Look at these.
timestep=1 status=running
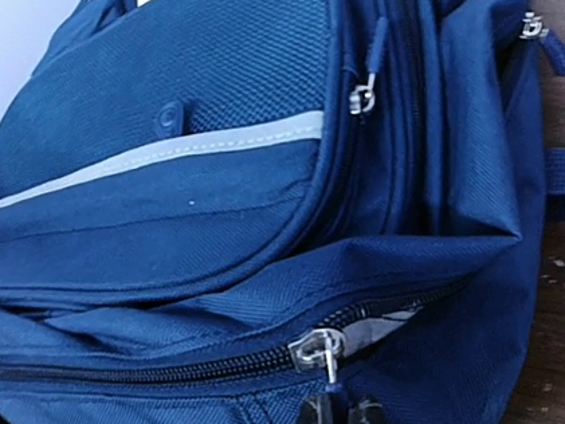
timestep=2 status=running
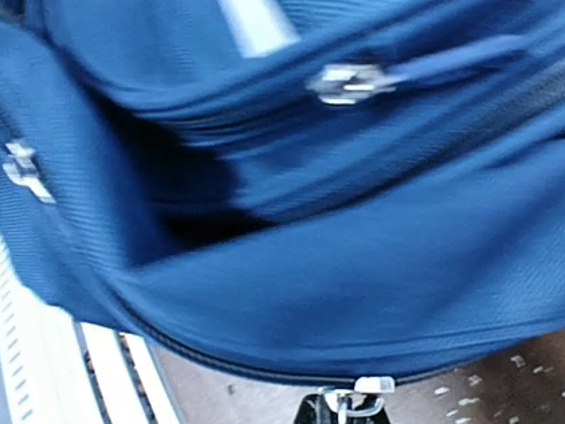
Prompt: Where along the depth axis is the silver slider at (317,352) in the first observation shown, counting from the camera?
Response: 4.0 in.

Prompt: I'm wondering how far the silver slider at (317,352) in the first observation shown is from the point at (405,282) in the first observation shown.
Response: 1.1 in.

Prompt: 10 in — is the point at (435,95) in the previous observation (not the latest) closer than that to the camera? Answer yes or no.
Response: Yes.

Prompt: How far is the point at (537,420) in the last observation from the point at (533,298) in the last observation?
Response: 3.6 in.

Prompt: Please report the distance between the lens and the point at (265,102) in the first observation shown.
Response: 5.8 in.

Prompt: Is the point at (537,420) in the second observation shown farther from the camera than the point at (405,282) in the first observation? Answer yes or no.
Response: Yes.

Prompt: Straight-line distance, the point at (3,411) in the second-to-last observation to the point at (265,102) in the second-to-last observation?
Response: 6.3 in.

